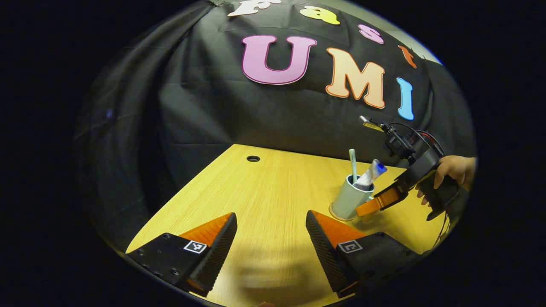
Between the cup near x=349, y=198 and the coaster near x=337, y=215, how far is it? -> 67 mm
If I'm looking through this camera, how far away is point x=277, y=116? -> 572 mm
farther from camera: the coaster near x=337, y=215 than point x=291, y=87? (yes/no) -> No
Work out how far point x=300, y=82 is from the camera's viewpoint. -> 489 mm
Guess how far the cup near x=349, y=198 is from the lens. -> 261 mm
